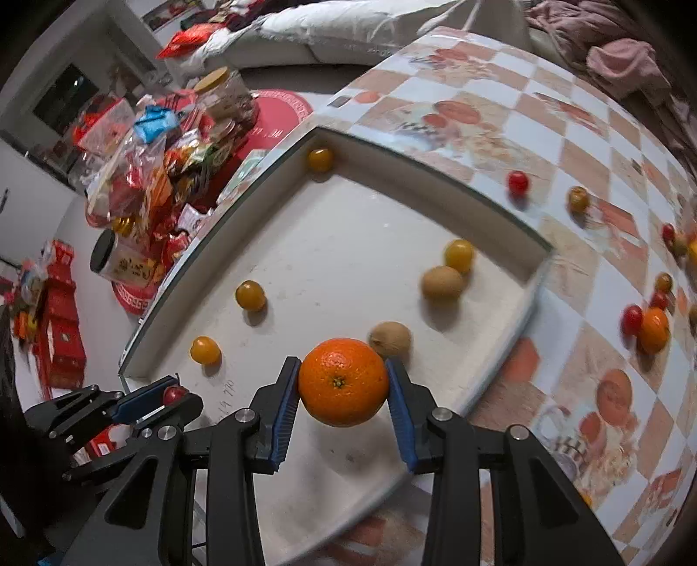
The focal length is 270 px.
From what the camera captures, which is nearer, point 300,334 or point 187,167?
point 300,334

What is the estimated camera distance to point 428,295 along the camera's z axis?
15.2cm

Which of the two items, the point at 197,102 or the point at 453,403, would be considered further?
the point at 197,102

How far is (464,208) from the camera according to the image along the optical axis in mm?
166

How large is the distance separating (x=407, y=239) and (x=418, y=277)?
0.03 meters

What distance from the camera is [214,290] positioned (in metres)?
0.21

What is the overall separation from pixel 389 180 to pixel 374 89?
16.2 centimetres

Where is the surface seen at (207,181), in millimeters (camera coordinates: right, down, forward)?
(-269, -232, 452)

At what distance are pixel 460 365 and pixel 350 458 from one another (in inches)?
3.58

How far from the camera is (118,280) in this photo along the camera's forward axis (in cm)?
42.1

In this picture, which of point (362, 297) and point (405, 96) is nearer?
point (362, 297)

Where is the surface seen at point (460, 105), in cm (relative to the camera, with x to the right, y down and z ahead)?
(12.7, -20.7, 21.4)

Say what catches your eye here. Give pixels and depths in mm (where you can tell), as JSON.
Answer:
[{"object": "checked cloth", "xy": [588, 144]}, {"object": "white tray", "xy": [534, 279]}, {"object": "brown fruit", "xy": [391, 338], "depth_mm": 145}]

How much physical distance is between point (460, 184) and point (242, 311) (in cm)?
18.1

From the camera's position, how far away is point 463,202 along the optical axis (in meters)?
0.16

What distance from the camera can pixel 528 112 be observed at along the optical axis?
0.19 m

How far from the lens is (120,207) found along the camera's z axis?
0.46 metres

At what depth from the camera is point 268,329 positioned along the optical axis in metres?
0.19
